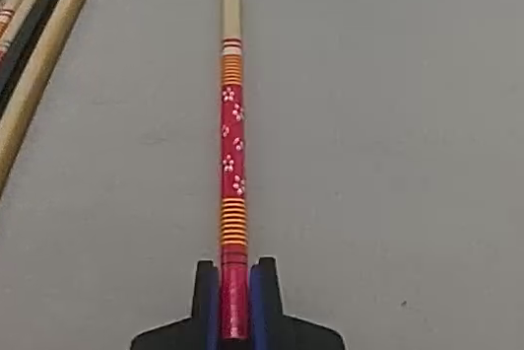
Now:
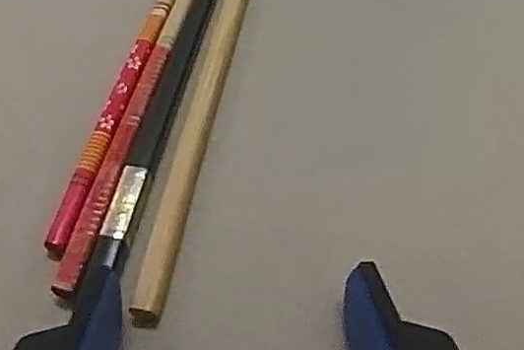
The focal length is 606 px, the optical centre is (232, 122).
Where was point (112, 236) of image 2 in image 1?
out of view
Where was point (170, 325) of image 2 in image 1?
out of view
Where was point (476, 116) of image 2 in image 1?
[288, 94]
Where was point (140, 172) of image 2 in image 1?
out of view
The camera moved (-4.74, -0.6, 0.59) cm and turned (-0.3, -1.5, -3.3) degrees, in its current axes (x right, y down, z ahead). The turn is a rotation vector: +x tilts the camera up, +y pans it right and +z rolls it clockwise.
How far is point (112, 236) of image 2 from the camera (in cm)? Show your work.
Match in image 1: out of view, so can't triangulate
Estimated depth ≈ 13.9 cm
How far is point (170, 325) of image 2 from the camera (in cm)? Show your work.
Match in image 1: out of view, so can't triangulate
Estimated depth ≈ 12.7 cm
